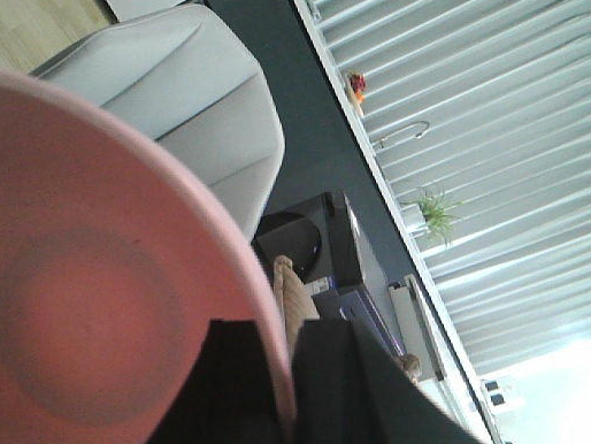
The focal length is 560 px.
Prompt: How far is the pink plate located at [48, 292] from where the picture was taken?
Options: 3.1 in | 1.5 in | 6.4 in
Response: 6.4 in

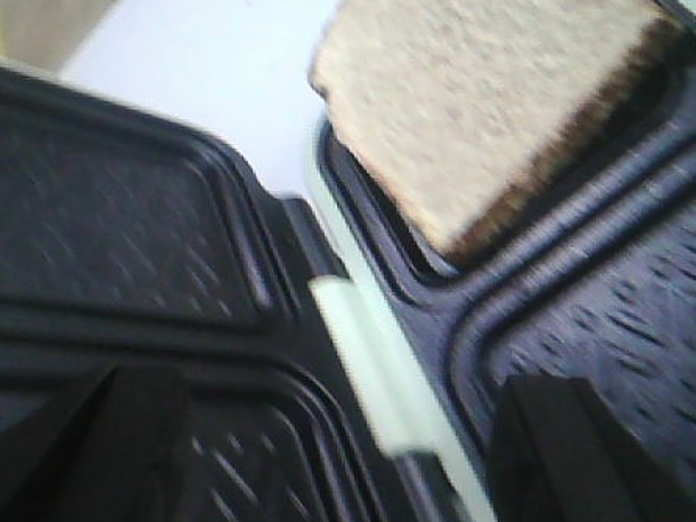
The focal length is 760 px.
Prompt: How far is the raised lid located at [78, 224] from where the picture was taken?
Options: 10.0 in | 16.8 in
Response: 10.0 in

